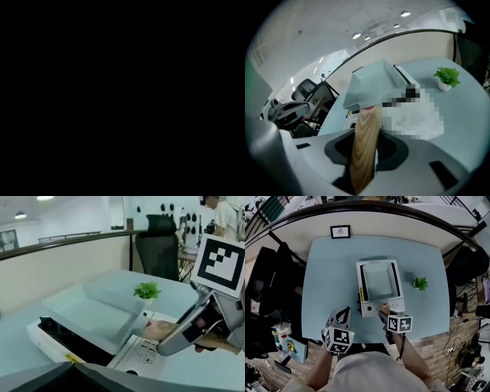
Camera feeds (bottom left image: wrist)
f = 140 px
(1) Not the pixel distance, the real one: how far is point 194,238 from the pan at pixel 109,303? Report lengths in cm. Round it. Spell it out.
Solution: five hundred forty-four centimetres
(2) Estimate the camera's range to point 164,294. Report lengths in cm. Round it. Spell it out.
Solution: seventy-two centimetres
(3) Which is at less depth: point 26,233 or the pan at pixel 109,303?
Solution: the pan at pixel 109,303
(4) Next: point 194,238 or point 132,338, which is closer to the camera?
Solution: point 132,338
(5) Point 84,272 vs point 146,200, which is nearer the lens?
Solution: point 84,272
(6) Say the depth of point 83,228. Report lengths in cm. Round it. Spell it out.
Solution: four hundred eighty-six centimetres
